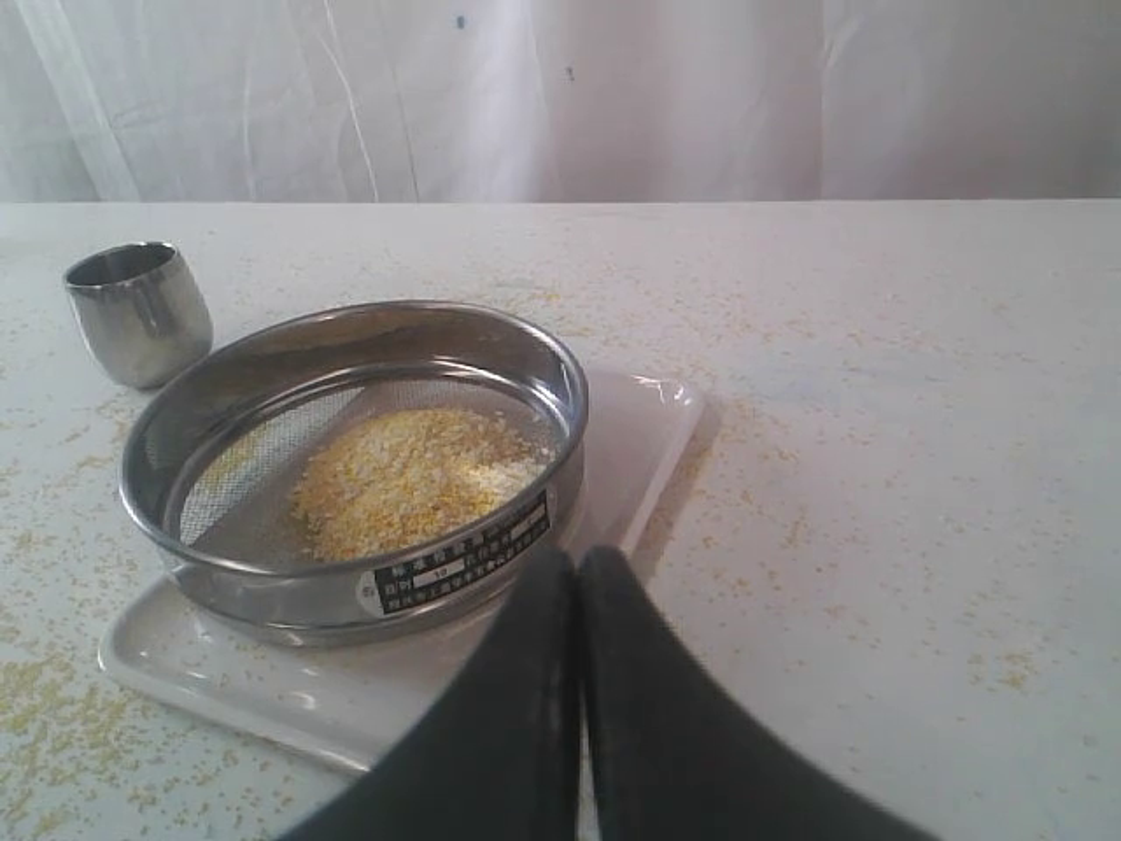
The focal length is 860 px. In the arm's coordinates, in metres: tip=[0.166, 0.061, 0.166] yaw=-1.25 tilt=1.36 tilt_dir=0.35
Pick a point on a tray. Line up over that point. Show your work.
Tray: pixel (337, 705)
Going straight down, the gripper lands: below the image
Error right in the image ≈ -0.098 m
Error up in the image ≈ 0.124 m
Image right, in the arm's axes = (cos(yaw), sin(yaw)) = (cos(-1.25), sin(-1.25)) = (0.315, -0.949)
Image up, in the arm's axes = (-sin(yaw), cos(yaw)) = (0.949, 0.315)
Move = error right * image right + error up * image up = -0.098 * (0.315, -0.949) + 0.124 * (0.949, 0.315) = (0.087, 0.132) m
Goal = tip + move = (0.166, 0.061) + (0.087, 0.132) = (0.253, 0.193) m
Distance to move = sqrt(0.087^2 + 0.132^2) = 0.158 m
Already lined up (within 0.02 m)? 0.158 >= 0.02, so no
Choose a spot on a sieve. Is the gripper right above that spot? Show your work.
Sieve: pixel (223, 442)
Going straight down, the gripper lands: below the image
Error right in the image ≈ -0.184 m
Error up in the image ≈ 0.272 m
Image right, in the arm's axes = (cos(yaw), sin(yaw)) = (cos(-1.25), sin(-1.25)) = (0.315, -0.949)
Image up, in the arm's axes = (-sin(yaw), cos(yaw)) = (0.949, 0.315)
Move = error right * image right + error up * image up = -0.184 * (0.315, -0.949) + 0.272 * (0.949, 0.315) = (0.200, 0.260) m
Goal = tip + move = (0.166, 0.061) + (0.200, 0.260) = (0.366, 0.321) m
Distance to move = sqrt(0.200^2 + 0.260^2) = 0.328 m
Lined up (within 0.02 m)? 0.328 >= 0.02, so no
